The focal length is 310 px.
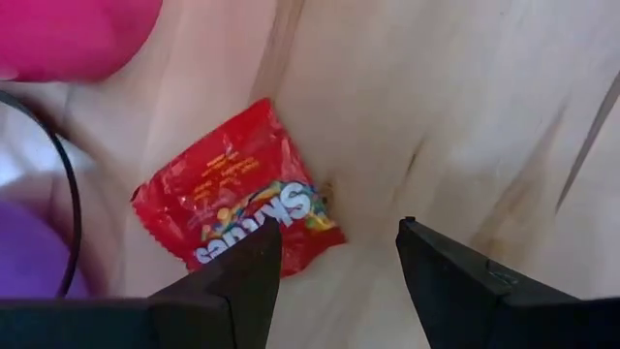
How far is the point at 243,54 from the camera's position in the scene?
0.449 ft

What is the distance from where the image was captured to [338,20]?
0.417 feet

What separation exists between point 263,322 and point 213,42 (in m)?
0.118

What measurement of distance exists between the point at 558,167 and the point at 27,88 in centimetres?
24.9

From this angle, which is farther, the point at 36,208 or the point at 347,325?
the point at 36,208

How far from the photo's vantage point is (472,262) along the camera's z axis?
73 millimetres

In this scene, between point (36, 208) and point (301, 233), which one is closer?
point (301, 233)

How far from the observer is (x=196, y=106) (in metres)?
0.144

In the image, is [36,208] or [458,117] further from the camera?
[36,208]

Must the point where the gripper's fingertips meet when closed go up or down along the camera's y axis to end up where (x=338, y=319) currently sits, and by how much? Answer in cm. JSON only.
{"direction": "down", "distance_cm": 4.4}

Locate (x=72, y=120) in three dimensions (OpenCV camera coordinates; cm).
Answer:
(-12.4, -2.9, 16.0)

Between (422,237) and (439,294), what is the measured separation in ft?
0.052

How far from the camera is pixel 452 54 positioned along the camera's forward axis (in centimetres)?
11.9

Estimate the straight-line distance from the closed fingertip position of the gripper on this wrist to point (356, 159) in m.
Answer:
0.035

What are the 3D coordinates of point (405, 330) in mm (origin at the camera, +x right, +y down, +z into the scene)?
(39, 65, 132)

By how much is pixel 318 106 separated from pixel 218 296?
9.2cm

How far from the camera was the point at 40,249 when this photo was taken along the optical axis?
0.143 metres

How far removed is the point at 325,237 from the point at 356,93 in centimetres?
6.0

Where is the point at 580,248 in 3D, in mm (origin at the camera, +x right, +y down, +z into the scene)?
(100, 27, 116)

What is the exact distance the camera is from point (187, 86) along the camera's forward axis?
144mm

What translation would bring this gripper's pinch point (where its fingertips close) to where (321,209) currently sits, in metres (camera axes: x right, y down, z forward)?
(-0.007, -0.006, 0.021)

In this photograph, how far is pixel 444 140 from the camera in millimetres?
123

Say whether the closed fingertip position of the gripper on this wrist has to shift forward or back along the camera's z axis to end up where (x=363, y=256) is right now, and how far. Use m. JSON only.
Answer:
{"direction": "forward", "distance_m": 0.024}

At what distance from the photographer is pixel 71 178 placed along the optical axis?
0.160m

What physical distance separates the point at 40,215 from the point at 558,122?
248 mm
